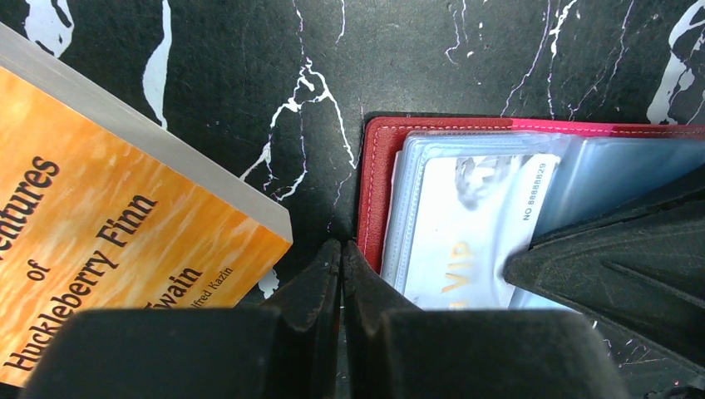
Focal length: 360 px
Operator: Give the horizontal offset in the image from the fingertips to the orange booklet near <138, 230>.
Robot: 0.059 m left.
Operator: how far do the fingers have to go forward to get to the red card holder near <387, 130>
Robot: ~0.020 m.
Operator: How far away along the pointing direction is the pale credit card near <483, 191> from the gripper fingertips?
Robot: ~0.008 m.
Operator: How far laterally do the gripper fingers have to travel to be aligned with the pale credit card near <483, 191>?
Robot: 0.054 m right.
Operator: To grab the red card holder near <387, 130>, do I steer left or right?
Robot: Right.
